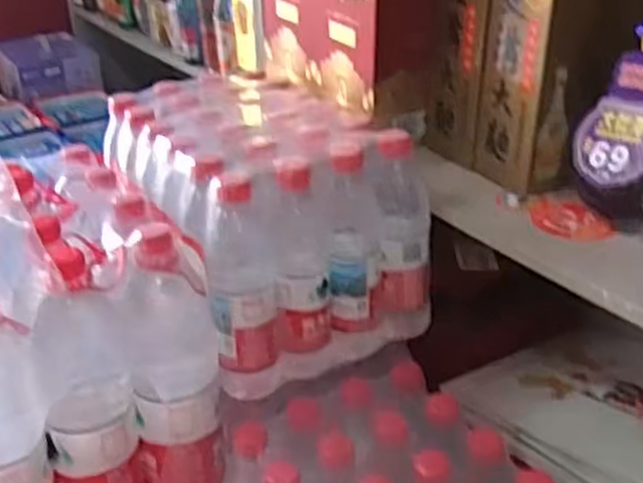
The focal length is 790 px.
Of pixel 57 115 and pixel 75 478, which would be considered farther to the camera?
pixel 57 115

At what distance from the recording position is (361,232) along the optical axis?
76.1cm

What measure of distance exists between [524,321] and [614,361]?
12.2cm

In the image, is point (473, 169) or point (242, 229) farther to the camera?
point (473, 169)

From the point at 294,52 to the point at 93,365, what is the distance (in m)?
0.469

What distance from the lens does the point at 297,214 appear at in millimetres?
723

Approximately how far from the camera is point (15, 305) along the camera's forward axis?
0.693m

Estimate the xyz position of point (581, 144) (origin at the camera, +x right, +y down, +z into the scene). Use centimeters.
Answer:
(22.7, -8.5, 70.2)

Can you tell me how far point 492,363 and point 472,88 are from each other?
34.5 cm

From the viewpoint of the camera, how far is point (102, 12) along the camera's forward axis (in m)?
1.516

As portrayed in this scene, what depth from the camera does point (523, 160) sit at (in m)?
0.783

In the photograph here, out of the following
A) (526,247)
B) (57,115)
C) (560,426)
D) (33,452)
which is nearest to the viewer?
(33,452)

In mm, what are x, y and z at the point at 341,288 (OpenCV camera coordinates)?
(19, 45, 767)

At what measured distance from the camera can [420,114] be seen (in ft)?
2.937

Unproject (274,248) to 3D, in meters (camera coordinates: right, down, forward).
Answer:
(-0.044, 0.006, 0.721)

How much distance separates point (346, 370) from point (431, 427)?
13.7cm

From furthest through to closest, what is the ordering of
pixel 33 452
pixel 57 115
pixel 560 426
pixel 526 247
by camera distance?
pixel 57 115
pixel 560 426
pixel 526 247
pixel 33 452

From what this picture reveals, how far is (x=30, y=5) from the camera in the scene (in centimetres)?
166.9

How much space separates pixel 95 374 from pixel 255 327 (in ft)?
0.493

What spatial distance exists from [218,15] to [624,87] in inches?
24.58

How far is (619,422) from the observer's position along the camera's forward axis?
2.636 ft

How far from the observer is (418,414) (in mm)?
753

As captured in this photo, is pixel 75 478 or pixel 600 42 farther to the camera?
pixel 600 42
